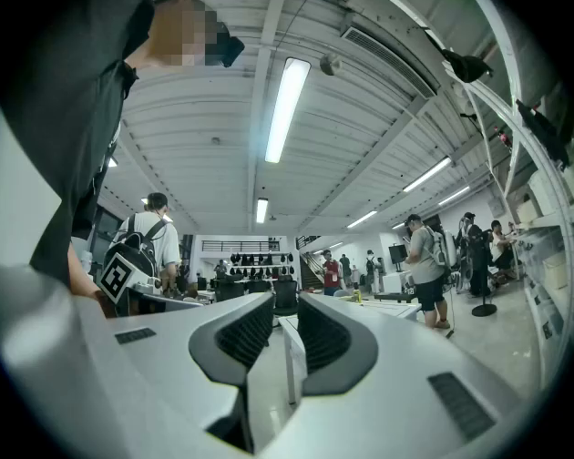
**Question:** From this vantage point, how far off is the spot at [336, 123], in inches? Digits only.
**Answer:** 59.8

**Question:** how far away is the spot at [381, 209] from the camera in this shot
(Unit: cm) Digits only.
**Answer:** 383.5

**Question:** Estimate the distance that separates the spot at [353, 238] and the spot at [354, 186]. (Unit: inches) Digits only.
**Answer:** 113.8

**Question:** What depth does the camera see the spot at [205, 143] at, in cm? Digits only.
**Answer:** 162.2

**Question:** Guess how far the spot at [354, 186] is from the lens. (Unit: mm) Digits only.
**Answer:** 2929

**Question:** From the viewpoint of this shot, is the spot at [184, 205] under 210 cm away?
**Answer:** no

